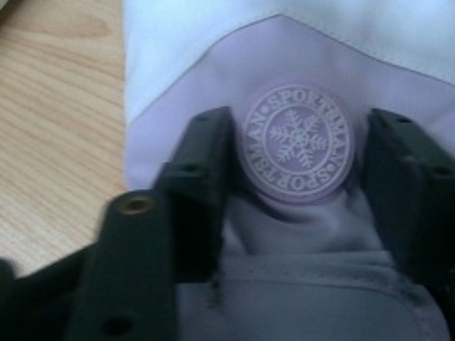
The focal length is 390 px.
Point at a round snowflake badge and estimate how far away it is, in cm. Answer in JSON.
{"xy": [295, 139], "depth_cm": 8.9}
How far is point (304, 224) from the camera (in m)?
0.09
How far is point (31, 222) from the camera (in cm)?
12.8
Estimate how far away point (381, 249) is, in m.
0.09
